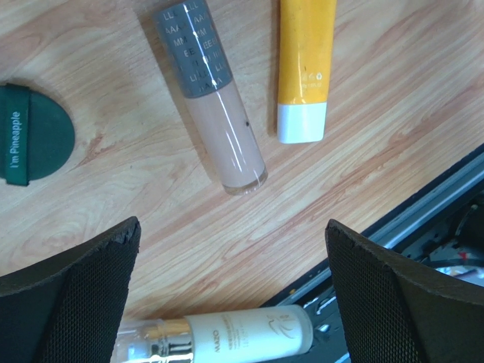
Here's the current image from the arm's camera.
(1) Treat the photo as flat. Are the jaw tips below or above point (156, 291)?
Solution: above
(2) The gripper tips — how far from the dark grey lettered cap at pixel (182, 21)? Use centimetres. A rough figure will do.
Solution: about 10 cm
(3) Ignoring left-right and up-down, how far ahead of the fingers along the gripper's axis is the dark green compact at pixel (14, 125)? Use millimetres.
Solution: about 46 mm
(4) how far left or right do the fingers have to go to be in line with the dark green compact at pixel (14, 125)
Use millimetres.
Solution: 110 mm to the left
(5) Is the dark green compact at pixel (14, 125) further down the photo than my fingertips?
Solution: no
